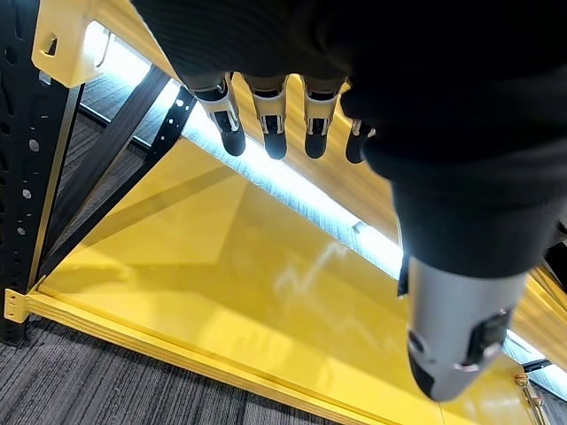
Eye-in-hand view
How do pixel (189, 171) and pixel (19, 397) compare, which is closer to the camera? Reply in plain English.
Pixel (19, 397) is in front.
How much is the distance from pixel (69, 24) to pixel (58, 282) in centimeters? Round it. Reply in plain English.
roughly 32 centimeters
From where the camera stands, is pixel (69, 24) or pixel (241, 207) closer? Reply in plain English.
Pixel (69, 24) is closer to the camera.
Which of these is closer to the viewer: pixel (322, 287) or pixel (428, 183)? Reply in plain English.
Pixel (428, 183) is nearer.
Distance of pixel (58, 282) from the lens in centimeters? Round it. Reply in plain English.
Roughly 34 centimeters from the viewpoint.
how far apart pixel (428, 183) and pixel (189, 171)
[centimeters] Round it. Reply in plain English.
That's roughly 59 centimeters.
